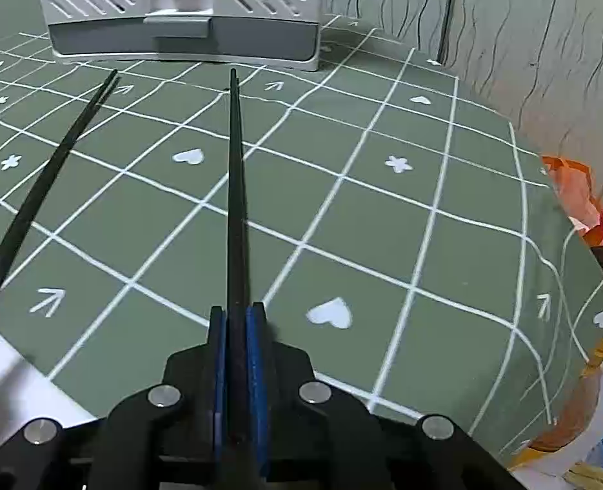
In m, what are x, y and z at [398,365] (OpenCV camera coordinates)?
(0.035, 0.041, 0.131)

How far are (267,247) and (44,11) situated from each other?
29.9cm

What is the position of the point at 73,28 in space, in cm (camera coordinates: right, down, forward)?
(-18.8, -18.7, 26.0)

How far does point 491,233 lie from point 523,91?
60.9 centimetres

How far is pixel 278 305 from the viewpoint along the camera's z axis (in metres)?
0.14

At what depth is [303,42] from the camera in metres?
0.27

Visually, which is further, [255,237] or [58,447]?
[255,237]

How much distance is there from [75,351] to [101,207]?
0.07m

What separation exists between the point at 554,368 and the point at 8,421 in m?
0.24

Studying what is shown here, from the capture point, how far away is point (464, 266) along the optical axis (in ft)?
0.54

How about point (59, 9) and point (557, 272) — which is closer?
point (557, 272)

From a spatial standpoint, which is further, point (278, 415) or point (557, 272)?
point (557, 272)

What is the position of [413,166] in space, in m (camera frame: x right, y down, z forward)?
(0.062, -0.042, 0.209)

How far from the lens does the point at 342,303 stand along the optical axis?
0.15m

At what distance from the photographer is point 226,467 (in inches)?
3.96

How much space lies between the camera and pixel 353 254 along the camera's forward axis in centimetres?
16.3

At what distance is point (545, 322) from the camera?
16.1cm

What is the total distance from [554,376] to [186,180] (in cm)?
21.4

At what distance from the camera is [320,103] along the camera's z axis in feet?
0.81

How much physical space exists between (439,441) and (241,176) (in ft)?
0.49

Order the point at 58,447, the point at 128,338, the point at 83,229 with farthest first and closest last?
the point at 83,229 → the point at 128,338 → the point at 58,447

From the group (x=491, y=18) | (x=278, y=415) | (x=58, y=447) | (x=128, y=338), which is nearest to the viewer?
(x=58, y=447)

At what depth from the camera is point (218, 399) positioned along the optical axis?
81mm
